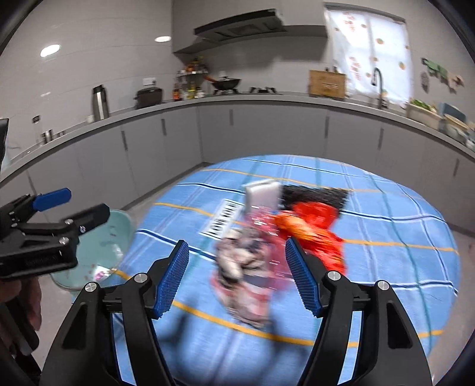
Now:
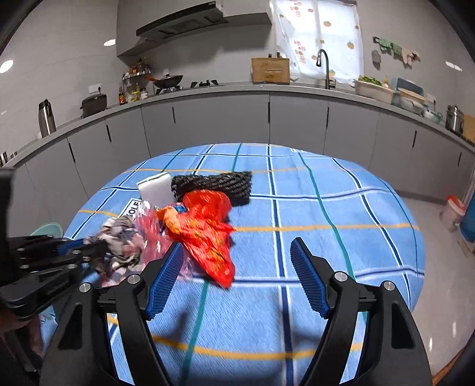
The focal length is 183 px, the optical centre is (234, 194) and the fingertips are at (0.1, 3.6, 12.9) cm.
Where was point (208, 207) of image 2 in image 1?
[324, 218]
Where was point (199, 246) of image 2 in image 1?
[327, 253]
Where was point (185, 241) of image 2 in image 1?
[311, 247]
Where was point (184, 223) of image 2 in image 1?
[314, 231]
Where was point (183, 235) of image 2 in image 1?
[316, 242]
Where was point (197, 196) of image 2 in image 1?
[312, 207]
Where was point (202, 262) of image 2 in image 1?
[328, 266]
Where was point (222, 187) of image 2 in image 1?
[327, 201]
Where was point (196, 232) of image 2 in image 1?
[327, 240]
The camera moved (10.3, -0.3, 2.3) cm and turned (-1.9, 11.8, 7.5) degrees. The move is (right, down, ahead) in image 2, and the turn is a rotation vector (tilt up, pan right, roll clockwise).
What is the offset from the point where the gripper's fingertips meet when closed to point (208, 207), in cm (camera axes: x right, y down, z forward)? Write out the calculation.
Same point in image 1: (324, 218)
Lens distortion: too large to triangulate
Estimated depth ~ 21.5 cm
Right of the camera = (x - centre x) * depth / focal length = (208 - 234) * 21.5 / 183 = -3.1 cm
Down from the camera = (y - centre y) * depth / focal length = (207 - 194) * 21.5 / 183 = 1.5 cm
Offset = (right, down, depth) - fingertips = (-3.1, 1.5, 21.5) - (0.1, 3.6, 12.9) = (-3.2, -2.1, 8.6) cm
Between the fingers? no
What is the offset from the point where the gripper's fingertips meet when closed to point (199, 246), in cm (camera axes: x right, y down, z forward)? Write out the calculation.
Same point in image 1: (327, 253)
Lens distortion: too large to triangulate
Estimated depth ~ 16.6 cm
Right of the camera ~ -3.3 cm
Down from the camera ~ 5.0 cm
Offset = (right, down, depth) - fingertips = (-3.3, 5.0, 16.6) - (0.1, 3.6, 12.9) = (-3.4, 1.4, 3.7) cm
Between the fingers? no
